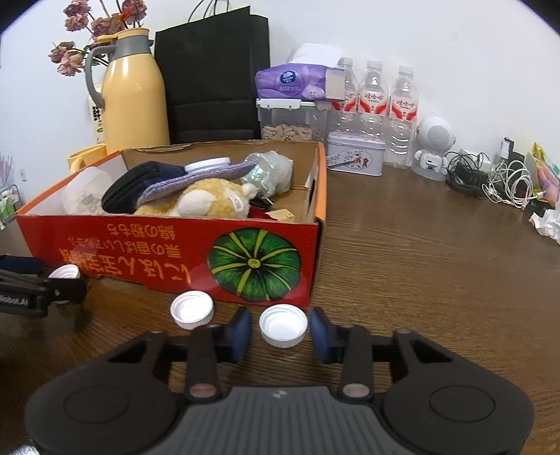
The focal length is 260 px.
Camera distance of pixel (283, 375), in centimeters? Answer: That's 13.9 cm.
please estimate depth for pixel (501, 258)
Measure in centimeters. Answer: I'd say 23.2 cm.
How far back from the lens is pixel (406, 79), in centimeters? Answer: Maybe 39.3 cm.
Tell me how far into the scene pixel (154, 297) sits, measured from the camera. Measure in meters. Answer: 0.186 m, roughly.
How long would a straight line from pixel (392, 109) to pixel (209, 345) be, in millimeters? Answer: Roughly 526 mm.
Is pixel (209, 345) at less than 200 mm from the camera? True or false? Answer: True.
